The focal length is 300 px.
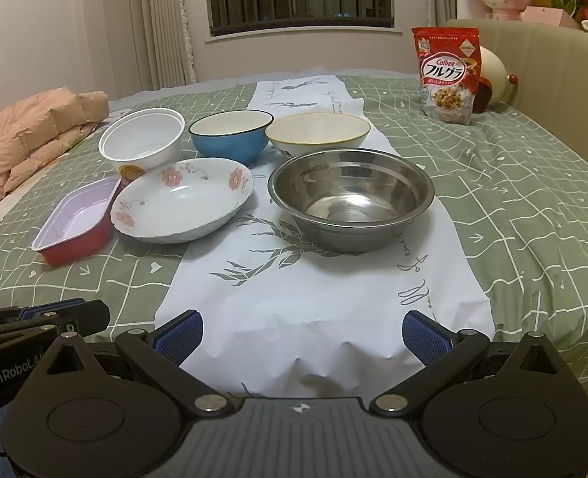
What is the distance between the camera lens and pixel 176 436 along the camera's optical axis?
4.4 centimetres

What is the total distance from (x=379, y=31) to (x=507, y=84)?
1618 mm

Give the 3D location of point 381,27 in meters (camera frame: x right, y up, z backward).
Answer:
(0.657, 1.614, -1.852)

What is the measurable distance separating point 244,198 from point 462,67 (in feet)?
2.056

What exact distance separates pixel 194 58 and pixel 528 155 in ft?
7.827

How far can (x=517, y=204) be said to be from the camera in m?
0.315

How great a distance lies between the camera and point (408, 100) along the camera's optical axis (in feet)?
2.449

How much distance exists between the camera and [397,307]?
239 millimetres

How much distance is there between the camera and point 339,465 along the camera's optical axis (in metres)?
0.040

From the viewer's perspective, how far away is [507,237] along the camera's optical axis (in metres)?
0.261

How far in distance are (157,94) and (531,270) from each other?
1512mm

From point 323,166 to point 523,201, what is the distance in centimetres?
27.4

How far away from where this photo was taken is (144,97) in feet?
4.044

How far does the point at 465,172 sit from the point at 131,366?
45.5cm

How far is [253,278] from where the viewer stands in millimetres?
276

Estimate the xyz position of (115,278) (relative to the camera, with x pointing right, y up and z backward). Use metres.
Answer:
(-0.191, -0.043, -0.286)

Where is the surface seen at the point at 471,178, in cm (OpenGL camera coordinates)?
(24.7, 8.4, -36.8)

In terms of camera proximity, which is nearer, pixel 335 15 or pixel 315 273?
pixel 315 273

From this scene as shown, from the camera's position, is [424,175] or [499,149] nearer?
[424,175]

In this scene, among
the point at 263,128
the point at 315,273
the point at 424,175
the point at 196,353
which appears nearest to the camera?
the point at 196,353

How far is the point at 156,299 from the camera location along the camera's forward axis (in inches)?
10.41

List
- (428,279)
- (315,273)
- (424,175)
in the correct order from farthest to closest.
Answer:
(424,175)
(315,273)
(428,279)

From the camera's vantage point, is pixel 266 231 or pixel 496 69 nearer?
pixel 266 231
